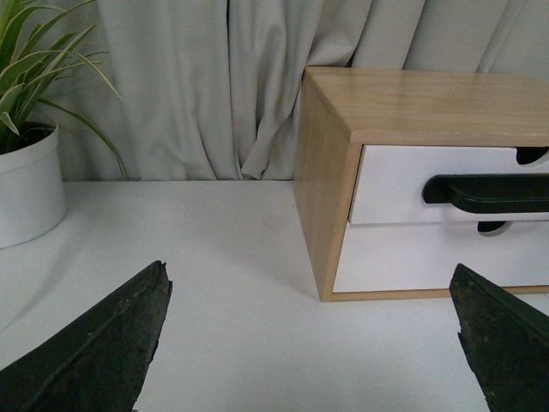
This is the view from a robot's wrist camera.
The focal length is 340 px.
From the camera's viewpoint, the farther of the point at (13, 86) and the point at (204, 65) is the point at (204, 65).
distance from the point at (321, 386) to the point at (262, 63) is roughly 401 mm
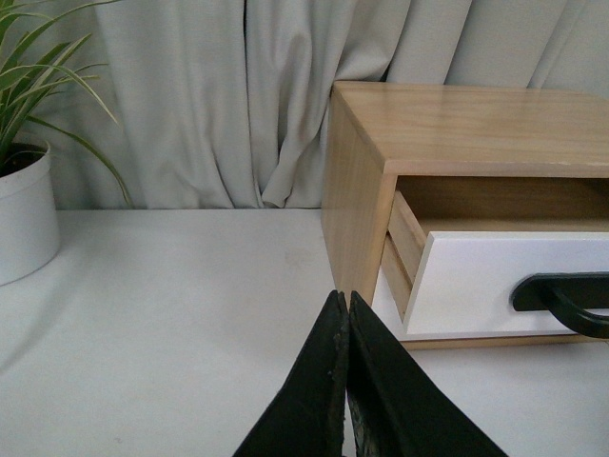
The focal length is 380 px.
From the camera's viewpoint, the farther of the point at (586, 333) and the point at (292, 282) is the point at (292, 282).
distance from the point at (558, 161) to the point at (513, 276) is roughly 121 mm
